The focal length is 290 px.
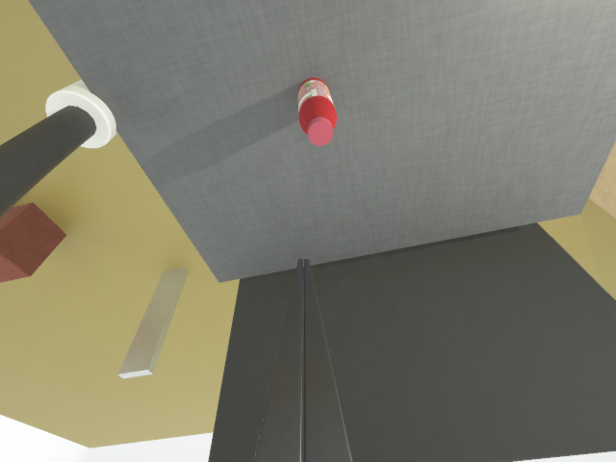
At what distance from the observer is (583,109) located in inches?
19.61

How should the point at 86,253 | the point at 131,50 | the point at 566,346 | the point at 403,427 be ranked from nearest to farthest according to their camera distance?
the point at 131,50 < the point at 403,427 < the point at 566,346 < the point at 86,253

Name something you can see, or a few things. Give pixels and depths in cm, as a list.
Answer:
- bottle [317,111]: 35.7 cm

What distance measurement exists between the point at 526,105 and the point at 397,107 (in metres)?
0.219

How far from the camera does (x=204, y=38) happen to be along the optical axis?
0.410 metres

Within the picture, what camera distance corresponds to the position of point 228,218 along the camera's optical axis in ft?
2.022

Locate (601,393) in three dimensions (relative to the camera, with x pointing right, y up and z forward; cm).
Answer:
(51.1, -28.3, 51.3)

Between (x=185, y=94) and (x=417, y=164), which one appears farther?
(x=417, y=164)

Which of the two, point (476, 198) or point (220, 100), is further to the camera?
point (476, 198)

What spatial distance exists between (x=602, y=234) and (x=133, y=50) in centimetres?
276.4

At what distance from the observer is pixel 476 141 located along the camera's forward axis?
20.81 inches

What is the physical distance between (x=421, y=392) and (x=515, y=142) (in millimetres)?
502

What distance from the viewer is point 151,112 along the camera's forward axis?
18.57 inches

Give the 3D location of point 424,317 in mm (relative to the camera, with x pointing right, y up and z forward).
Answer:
(274, -202, 689)

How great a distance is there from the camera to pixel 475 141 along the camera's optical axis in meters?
0.527

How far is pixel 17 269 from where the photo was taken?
4.958 feet

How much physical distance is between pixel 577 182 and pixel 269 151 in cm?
61.7

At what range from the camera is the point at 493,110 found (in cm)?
49.3
